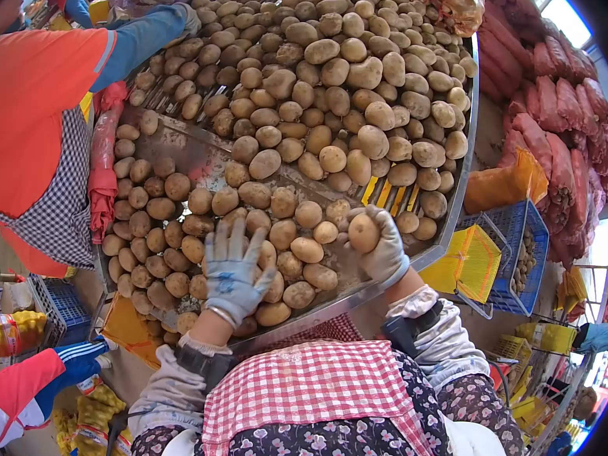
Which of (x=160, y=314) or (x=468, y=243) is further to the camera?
(x=468, y=243)

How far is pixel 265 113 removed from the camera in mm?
429

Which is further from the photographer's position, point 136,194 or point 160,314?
point 160,314

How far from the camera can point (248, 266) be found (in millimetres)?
366

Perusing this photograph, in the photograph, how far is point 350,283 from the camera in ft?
1.538

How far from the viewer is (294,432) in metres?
0.153

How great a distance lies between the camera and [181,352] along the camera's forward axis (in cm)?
28.2

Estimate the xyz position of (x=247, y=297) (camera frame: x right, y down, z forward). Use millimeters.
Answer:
(-88, 109, 355)

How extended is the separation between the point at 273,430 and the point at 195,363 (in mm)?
179

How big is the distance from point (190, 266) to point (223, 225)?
0.478ft

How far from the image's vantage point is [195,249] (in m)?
0.418

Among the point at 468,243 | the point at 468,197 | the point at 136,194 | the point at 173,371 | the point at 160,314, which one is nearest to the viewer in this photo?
the point at 173,371

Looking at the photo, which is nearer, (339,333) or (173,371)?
(173,371)

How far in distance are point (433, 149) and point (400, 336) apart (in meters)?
0.344

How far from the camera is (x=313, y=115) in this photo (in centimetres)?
45.1

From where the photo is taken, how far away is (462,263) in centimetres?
57.1

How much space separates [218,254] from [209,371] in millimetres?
188

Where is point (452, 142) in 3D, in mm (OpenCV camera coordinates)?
(337, -191, 436)

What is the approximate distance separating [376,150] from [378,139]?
0.021m

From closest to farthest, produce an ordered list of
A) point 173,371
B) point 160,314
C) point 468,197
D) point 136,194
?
point 173,371 → point 136,194 → point 160,314 → point 468,197

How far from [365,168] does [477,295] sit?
540 mm

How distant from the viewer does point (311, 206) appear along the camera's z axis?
43.1 centimetres

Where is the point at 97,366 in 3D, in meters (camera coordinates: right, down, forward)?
(-1.327, 0.915, 0.909)
